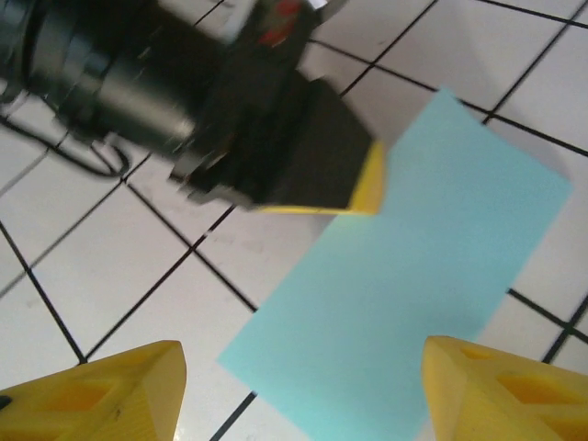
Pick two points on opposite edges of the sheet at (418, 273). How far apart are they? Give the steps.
Physical size ≈ 20.8 cm
Opposite edges: (296, 423), (518, 151)
Size in the image = √((518 − 296)² + (423 − 151)²) = 351 px
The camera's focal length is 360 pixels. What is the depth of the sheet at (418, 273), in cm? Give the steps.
Distance from the camera = focal length × physical size / size in the image = 360 × 20.8 / 351 = 21.3 cm
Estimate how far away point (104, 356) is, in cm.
23.4
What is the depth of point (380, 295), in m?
0.207
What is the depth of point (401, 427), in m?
0.177
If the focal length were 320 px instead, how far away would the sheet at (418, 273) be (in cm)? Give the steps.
Distance from the camera = focal length × physical size / size in the image = 320 × 20.8 / 351 = 19.0 cm
